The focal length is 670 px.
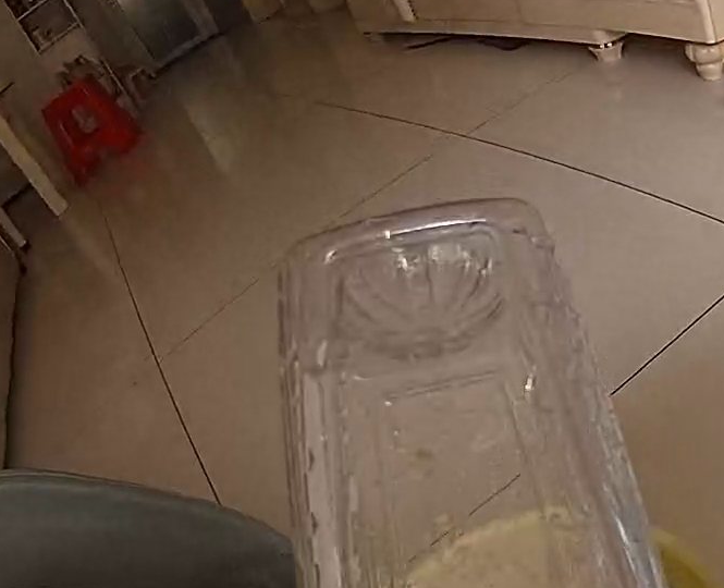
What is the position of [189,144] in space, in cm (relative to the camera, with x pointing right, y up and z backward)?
(-67.8, 60.1, -252.6)

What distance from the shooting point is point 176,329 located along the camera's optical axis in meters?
1.336

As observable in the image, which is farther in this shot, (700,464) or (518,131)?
(518,131)

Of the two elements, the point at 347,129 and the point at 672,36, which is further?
the point at 347,129

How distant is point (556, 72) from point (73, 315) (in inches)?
54.68

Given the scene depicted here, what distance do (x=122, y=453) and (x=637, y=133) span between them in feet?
3.487

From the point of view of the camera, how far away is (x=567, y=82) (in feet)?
4.649

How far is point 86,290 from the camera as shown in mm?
1856

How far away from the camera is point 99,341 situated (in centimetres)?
151.3

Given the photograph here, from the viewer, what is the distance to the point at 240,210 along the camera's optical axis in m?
1.661

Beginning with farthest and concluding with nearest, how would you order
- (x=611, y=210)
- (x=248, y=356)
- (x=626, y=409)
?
(x=248, y=356) → (x=611, y=210) → (x=626, y=409)

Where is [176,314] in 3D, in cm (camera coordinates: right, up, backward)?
(-39.3, -2.8, -139.3)

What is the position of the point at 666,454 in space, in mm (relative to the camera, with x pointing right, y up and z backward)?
(303, -154, -605)

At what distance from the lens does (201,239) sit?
5.409ft

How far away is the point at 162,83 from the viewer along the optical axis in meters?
4.461

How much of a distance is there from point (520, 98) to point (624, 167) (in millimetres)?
465

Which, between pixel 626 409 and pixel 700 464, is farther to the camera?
pixel 626 409

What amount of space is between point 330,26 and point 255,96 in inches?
30.75

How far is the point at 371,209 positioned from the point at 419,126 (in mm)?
345

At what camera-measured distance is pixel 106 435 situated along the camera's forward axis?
117.6 centimetres

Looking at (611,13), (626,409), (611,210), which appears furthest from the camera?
(611,13)

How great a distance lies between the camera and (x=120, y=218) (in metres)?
2.230

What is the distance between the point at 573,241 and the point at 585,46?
85.8 cm
